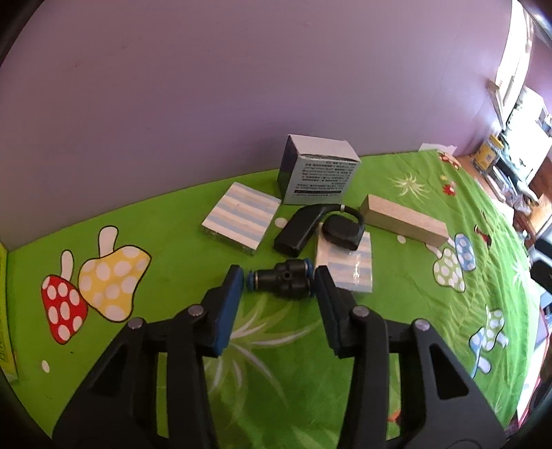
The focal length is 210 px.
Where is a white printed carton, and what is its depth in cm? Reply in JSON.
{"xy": [319, 172], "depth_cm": 14.7}
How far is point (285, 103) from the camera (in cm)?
14.6
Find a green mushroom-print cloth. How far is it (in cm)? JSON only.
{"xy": [145, 214], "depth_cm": 13.8}
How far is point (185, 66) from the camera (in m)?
0.09
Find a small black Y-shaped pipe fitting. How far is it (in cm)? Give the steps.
Position in the image: (285, 277)
Edges: (279, 296), (281, 262)
Apparent size = √((281 - 279)² + (296 - 262)²) = 34 px
Actual size ≈ 2.0 cm
Distance from the camera = focal length × actual size / apparent size = 210 × 2.0 / 34 = 12.4 cm
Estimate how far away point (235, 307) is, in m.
0.09
